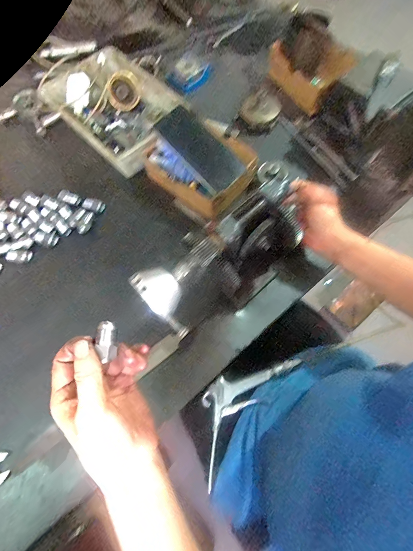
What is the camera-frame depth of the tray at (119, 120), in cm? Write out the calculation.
Edge pixels: (46, 78), (143, 167)
Physical size parallel to the image plane ≈ 24.6 cm
Size in pixels = √((143 − 46)² + (167 − 78)²) = 132 px
Focal length ≈ 290 px
Distance = focal length × physical size / size in pixels = 290 × 24.6 / 132 = 54.0 cm
